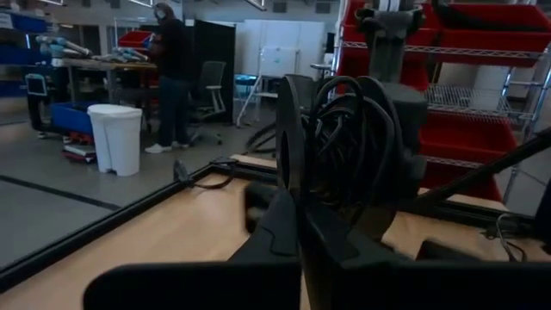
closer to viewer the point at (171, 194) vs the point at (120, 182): The point at (171, 194)
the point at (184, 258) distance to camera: 401 mm
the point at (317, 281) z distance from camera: 78 mm
